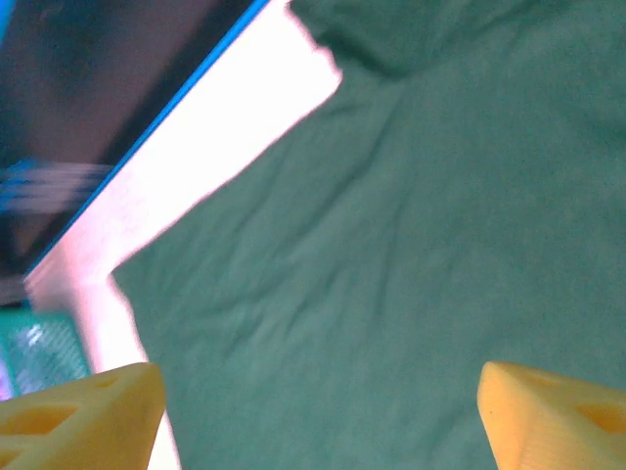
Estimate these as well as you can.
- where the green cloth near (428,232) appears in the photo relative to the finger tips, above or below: Above.
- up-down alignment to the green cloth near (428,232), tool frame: Down: 3.5 cm.
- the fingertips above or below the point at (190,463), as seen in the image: Above.
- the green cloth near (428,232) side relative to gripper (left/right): Right.
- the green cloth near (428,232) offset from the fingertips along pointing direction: 15.8 cm.
